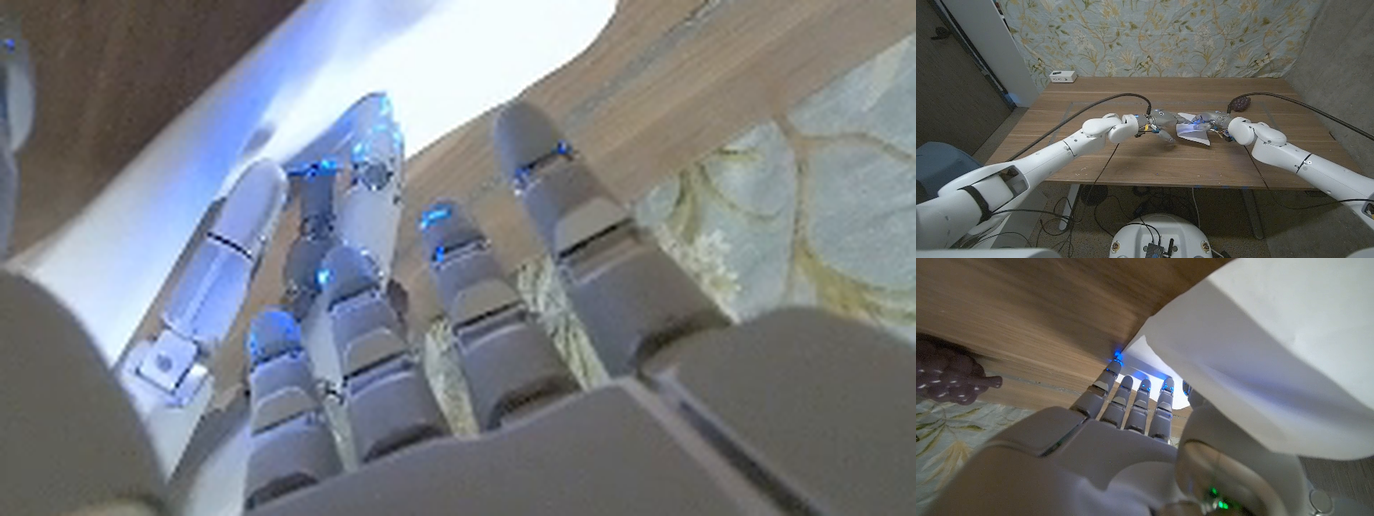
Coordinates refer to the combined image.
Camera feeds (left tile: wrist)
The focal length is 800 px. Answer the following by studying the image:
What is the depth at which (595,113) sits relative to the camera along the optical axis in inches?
16.92

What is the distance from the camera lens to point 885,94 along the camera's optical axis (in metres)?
0.565

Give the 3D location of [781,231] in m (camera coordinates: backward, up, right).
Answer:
(-0.635, 0.019, 0.234)

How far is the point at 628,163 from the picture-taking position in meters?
0.579

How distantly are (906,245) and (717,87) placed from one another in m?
0.194

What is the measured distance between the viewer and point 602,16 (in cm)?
30.9

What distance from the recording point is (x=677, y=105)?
1.567ft

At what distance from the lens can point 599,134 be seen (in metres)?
0.473

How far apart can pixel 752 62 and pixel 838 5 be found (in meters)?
0.050

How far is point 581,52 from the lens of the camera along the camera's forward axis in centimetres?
34.1

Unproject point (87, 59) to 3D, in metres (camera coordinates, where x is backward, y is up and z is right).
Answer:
(-0.201, 0.049, -0.099)

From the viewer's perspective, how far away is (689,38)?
37.8 cm
